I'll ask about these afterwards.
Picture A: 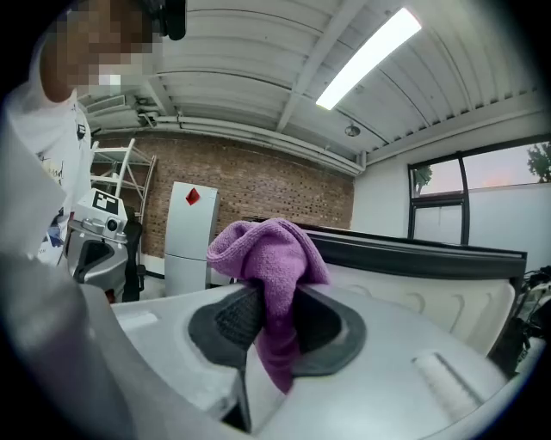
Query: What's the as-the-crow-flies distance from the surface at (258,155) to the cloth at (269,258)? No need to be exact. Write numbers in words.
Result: Two hundred sixteen centimetres.
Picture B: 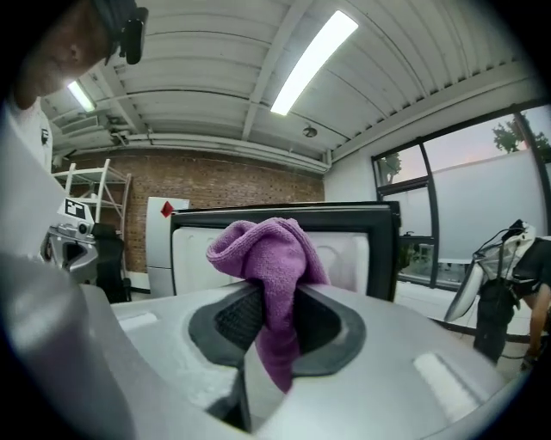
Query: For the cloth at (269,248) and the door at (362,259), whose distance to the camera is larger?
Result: The door.
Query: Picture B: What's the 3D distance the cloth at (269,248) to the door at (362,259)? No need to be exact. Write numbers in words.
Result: Nine centimetres.
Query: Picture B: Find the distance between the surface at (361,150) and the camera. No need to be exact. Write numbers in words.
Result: One hundred eighty-seven centimetres.
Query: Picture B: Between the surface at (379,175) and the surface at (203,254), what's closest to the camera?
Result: The surface at (203,254).
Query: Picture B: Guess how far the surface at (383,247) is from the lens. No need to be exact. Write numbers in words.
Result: Eleven centimetres.
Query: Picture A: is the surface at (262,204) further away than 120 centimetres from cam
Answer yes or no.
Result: Yes.
